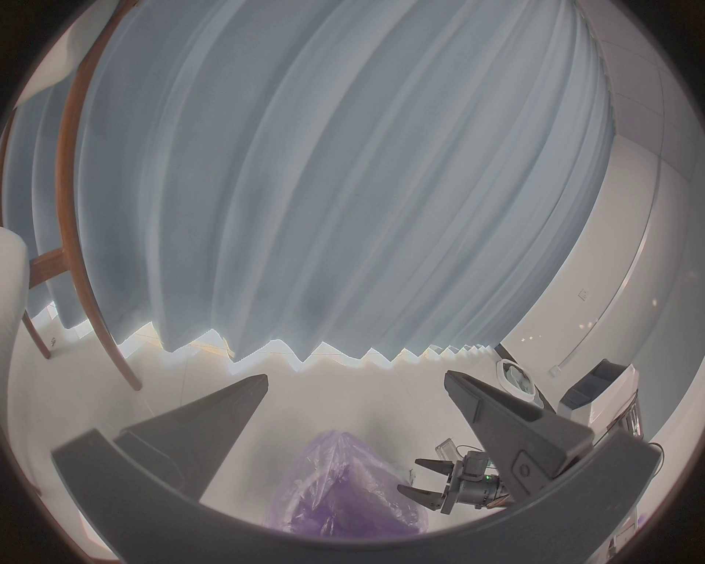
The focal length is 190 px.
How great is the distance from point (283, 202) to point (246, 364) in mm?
497

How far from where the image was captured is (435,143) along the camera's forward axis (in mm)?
299

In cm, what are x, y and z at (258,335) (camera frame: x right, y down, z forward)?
(-26.9, 15.2, 49.5)

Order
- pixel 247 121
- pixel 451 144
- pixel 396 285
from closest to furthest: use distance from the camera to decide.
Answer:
pixel 247 121 < pixel 451 144 < pixel 396 285

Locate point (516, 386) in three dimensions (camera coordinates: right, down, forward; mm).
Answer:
(1155, 743, 991)

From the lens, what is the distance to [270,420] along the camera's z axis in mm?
415

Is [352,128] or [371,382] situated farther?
[371,382]

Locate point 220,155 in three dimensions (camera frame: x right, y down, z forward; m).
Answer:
(-0.227, -0.215, 0.247)

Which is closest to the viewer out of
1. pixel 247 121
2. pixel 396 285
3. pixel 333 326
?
pixel 247 121

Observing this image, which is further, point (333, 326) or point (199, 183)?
point (333, 326)

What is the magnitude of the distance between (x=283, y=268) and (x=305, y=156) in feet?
0.808

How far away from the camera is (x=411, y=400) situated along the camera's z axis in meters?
0.674

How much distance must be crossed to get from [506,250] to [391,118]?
0.678 meters

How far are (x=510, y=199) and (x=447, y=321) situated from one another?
21.88 inches

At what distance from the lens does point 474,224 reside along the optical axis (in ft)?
1.716

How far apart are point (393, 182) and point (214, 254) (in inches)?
15.69

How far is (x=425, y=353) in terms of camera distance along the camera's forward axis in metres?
0.980

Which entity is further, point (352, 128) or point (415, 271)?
point (415, 271)

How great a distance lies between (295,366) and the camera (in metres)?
0.600

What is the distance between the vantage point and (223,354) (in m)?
0.494

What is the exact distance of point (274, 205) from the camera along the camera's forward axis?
28.9cm

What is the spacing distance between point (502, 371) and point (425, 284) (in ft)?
4.026

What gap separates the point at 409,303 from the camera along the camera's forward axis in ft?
2.030
